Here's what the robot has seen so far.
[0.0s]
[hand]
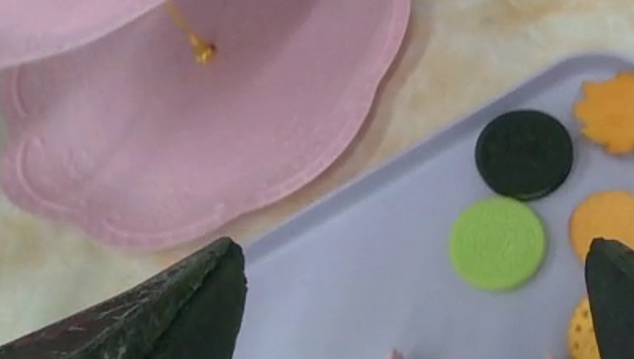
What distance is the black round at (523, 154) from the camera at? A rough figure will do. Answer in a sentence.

I'd say 12 inches.

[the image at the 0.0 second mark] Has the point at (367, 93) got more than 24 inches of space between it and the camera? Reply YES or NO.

NO.

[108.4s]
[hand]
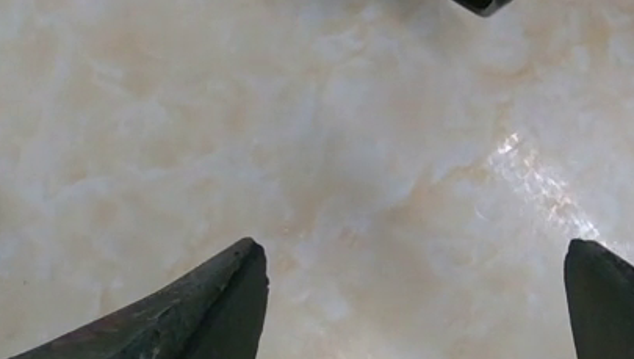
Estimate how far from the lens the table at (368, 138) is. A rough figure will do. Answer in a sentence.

The camera is 12 inches from the table at (368, 138).

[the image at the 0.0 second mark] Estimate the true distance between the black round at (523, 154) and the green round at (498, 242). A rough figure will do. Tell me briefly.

About 2 inches.

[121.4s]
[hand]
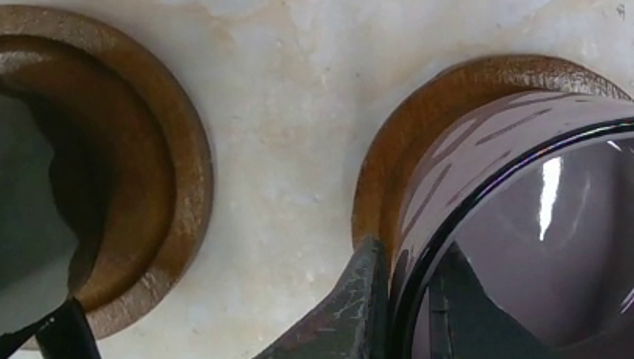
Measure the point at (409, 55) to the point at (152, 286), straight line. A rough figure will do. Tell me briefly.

Close to 4 inches.

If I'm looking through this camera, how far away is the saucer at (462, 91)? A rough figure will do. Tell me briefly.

Around 8 inches.

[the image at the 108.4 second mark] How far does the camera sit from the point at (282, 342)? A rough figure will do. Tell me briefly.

About 12 inches from the camera.

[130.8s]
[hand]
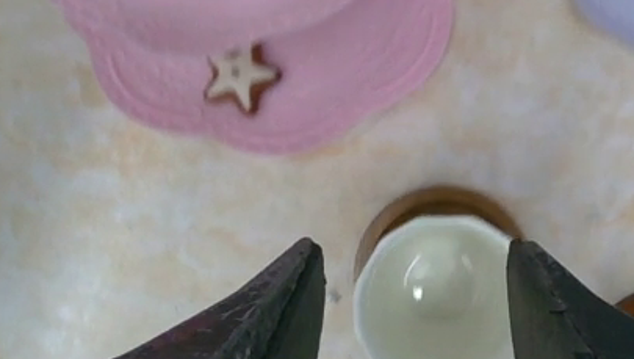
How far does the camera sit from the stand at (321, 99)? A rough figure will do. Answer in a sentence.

That's 17 inches.

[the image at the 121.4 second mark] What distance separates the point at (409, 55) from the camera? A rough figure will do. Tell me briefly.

9 inches from the camera.

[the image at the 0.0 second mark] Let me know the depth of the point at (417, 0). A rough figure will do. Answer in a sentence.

Its depth is about 15 inches.

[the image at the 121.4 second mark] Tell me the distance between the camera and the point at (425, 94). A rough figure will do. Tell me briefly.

8 inches.

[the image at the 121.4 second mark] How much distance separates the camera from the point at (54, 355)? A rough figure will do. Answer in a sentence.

The point at (54, 355) sits about 8 inches away.

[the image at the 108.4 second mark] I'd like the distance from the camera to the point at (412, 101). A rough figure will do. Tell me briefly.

12 inches, roughly.

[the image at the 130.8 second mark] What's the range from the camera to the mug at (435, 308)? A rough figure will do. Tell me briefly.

14 inches or so.

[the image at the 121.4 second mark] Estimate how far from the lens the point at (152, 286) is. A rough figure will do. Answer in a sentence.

The depth is 9 inches.

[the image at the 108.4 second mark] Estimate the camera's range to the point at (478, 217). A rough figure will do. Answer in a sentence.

It's 11 inches away.

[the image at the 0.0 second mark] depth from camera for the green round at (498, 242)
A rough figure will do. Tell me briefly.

12 inches from the camera.

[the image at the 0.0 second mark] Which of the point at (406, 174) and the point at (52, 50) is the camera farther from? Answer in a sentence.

The farther one is the point at (406, 174).

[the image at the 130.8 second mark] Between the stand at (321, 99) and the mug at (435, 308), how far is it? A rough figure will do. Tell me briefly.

Somewhere around 6 inches.

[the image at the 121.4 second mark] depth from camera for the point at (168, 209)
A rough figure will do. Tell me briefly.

About 9 inches from the camera.

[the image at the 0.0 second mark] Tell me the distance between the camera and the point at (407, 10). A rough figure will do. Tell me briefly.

Depth: 14 inches.

